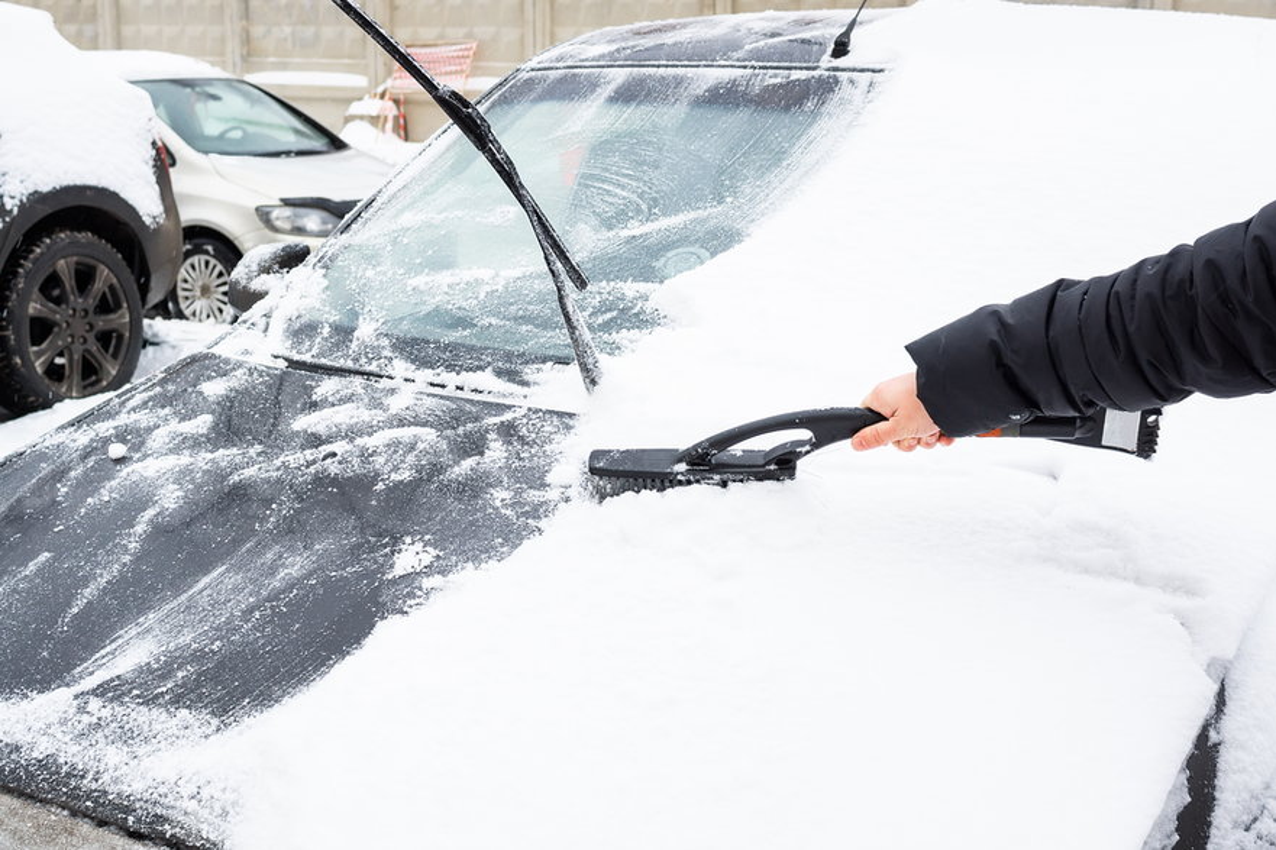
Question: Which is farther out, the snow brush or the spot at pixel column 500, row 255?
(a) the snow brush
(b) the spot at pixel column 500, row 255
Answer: b

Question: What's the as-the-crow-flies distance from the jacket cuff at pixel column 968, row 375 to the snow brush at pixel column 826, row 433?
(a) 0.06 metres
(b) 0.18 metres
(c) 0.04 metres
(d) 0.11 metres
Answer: b

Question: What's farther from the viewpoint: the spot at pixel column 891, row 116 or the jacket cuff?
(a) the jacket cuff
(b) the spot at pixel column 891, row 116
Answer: b

